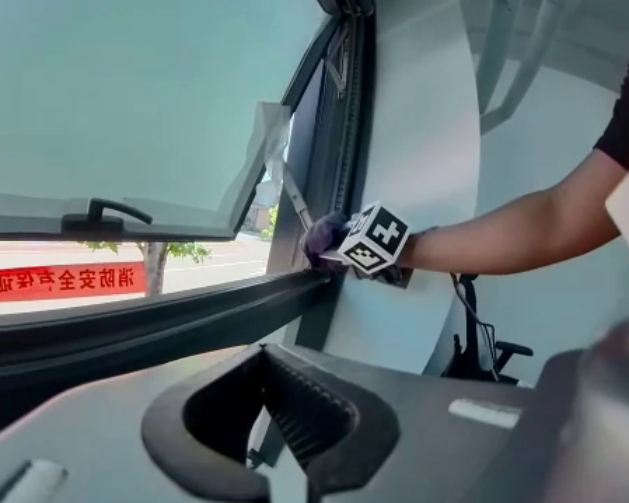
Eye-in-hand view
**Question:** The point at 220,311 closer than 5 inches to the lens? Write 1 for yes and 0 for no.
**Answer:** 0

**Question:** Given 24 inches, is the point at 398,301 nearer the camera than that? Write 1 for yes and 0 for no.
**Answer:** 1

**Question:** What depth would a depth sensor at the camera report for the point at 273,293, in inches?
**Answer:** 12.8 inches.

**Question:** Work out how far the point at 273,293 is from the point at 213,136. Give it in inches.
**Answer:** 14.7 inches.

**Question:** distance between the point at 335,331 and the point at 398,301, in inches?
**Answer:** 6.8 inches.

